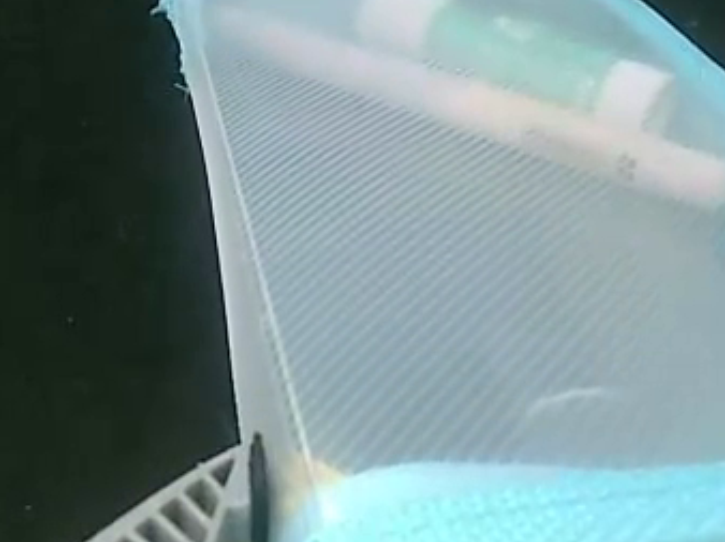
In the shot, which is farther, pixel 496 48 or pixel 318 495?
pixel 496 48

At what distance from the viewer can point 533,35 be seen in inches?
10.49

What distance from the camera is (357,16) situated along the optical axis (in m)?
0.263

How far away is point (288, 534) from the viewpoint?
0.119 meters

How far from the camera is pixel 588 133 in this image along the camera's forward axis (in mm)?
256

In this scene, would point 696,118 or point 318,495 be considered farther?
point 696,118

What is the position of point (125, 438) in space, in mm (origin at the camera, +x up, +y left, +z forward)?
(-42, 60, 244)

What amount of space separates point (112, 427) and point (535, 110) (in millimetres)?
136

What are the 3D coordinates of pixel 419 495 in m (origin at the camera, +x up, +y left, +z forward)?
(-0.027, -0.007, 0.115)

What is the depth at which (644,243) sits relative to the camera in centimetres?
23.3

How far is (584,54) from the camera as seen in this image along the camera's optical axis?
26.5 cm

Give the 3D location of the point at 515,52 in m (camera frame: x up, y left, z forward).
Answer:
(0.058, -0.041, 0.264)

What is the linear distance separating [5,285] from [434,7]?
134 mm

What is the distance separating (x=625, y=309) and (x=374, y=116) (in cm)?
8.2

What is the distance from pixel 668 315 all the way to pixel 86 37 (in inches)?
6.77

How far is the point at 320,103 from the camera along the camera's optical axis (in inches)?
9.86

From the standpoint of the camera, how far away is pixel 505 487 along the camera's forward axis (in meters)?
0.117

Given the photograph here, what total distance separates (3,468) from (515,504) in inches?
6.51

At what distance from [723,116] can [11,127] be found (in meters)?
0.190

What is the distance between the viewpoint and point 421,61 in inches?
10.25
